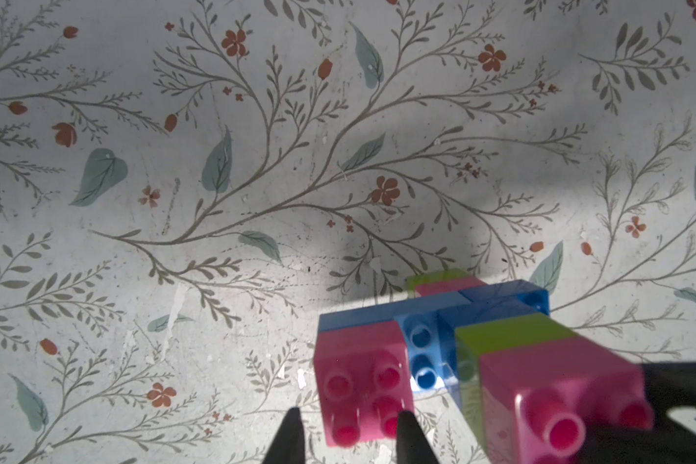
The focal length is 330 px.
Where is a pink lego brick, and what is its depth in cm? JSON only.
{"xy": [362, 360], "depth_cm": 10.9}
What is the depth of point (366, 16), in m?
0.177
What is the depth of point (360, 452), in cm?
19.6
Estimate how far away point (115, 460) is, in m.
0.183
